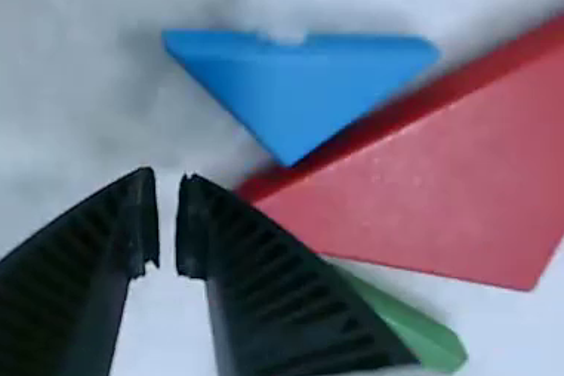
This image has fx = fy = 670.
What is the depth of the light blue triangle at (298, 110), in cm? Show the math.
Physical size: about 2.2 cm
Edges: (297, 162), (300, 42)
Apparent size = sqrt((300 - 297)^2 + (162 - 42)^2) = 120 px
Depth = focal length * physical size / apparent size = 670 * 2.2 / 120 = 12.3 cm
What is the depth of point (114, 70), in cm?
12.4
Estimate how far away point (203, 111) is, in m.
0.13
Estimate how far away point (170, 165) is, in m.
0.13
